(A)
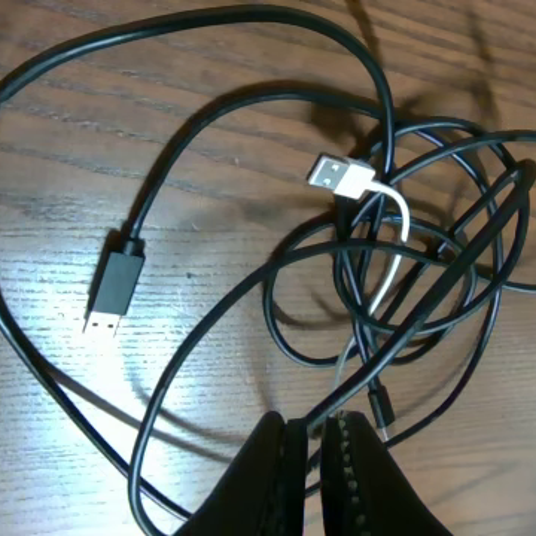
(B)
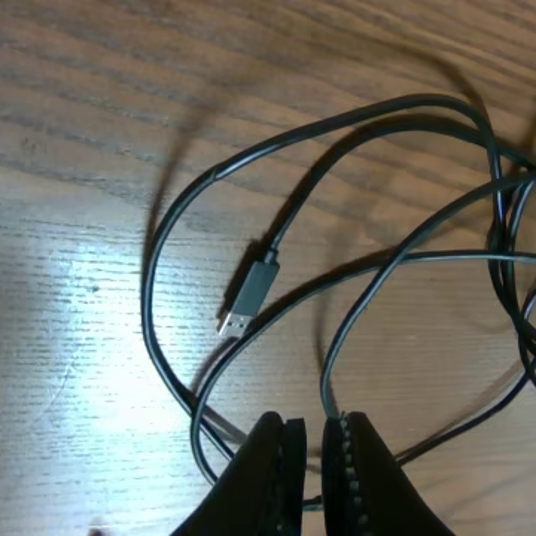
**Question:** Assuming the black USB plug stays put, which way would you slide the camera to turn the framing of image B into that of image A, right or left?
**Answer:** right

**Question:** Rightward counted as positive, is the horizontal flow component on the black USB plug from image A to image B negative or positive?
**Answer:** positive

